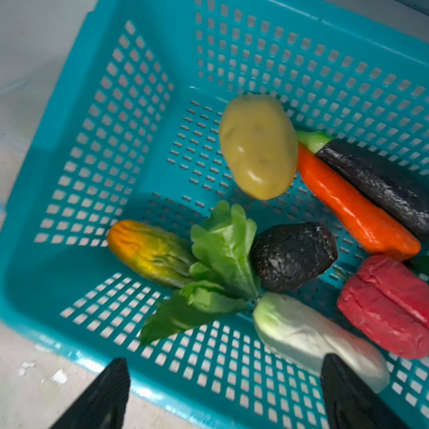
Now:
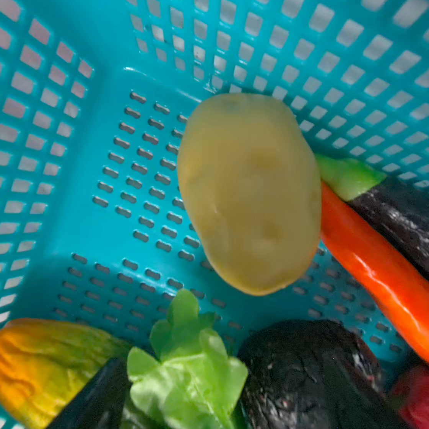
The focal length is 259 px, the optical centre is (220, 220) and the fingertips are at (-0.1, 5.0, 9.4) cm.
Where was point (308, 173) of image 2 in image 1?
[290, 134]
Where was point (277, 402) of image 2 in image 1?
[273, 249]
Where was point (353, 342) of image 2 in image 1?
[317, 224]
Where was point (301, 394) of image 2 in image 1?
[286, 244]
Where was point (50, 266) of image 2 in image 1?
[139, 198]
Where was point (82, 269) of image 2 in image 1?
[158, 201]
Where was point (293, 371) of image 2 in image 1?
[282, 235]
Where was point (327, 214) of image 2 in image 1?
[302, 161]
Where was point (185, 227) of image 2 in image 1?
[220, 176]
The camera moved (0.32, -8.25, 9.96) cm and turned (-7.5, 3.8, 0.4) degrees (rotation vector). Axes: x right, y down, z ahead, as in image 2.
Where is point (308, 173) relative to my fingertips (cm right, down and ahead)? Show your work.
In image 1: (290, 134)
Lens distortion: small, but non-square pixels can throw off triangulation
Depth ≈ 11.3 cm
Right of the camera ≈ 3.8 cm
Down from the camera ≈ -1.9 cm
Offset = (right, down, depth) − fingertips = (3.8, -1.9, 11.3) − (-0.1, 5.0, 9.4) = (3.9, -6.9, 1.9) cm
If I closed now, would that point be between the fingertips? no
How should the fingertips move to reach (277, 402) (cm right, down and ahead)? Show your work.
In image 1: (273, 249)
Lens distortion: small
Without the rotation = (273, 249) rotated by (7.5, -3.8, -0.4) degrees = (255, 215)
Parallax in y = 215 − 402 = -187 px
Pixels from centre = 215 − 220 = -5 px
Depth = (focal length × move down − pixels from centre × move ahead) / parallax = (259 × (-8.25) − (-5) × 9.96) / (-187) = (-2136.75 − (-49.8)) / (-187) = -2086.95 / (-187) = 11.2 cm
Right of the camera ≈ 2.4 cm
Down from the camera ≈ 7.4 cm
Offset = (right, down, depth) − fingertips = (2.4, 7.4, 11.2) − (-0.1, 5.0, 9.4) = (2.5, 2.4, 1.8) cm
If I closed now, would that point be between the fingertips? no
